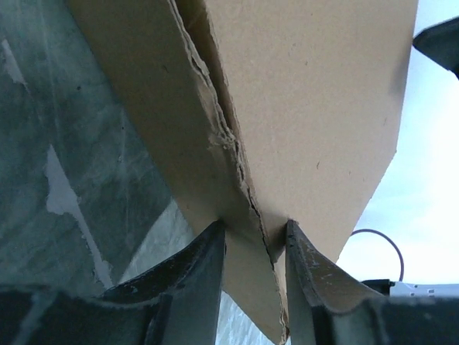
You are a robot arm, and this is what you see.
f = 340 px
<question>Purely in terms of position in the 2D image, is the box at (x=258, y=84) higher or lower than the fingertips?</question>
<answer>higher</answer>
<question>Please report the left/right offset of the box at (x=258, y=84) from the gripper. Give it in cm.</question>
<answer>0.3 right</answer>
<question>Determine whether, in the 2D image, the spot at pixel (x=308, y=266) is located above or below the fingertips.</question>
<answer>below</answer>
